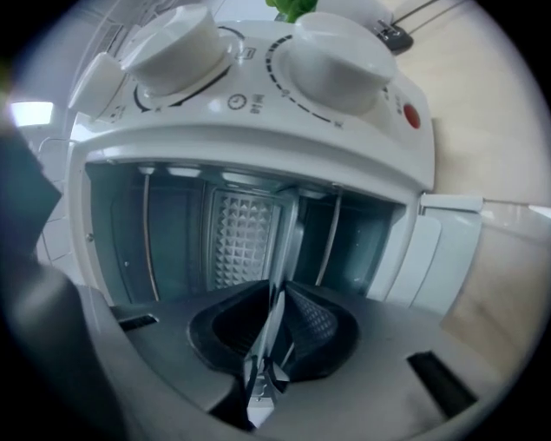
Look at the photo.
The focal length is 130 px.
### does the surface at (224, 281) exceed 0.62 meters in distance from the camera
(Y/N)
N

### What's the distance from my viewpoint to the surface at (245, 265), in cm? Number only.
26.1

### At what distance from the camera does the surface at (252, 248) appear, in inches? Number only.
10.0

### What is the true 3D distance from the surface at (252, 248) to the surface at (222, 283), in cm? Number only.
11.1

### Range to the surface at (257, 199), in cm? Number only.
23.3

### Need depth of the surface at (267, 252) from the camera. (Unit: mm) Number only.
255

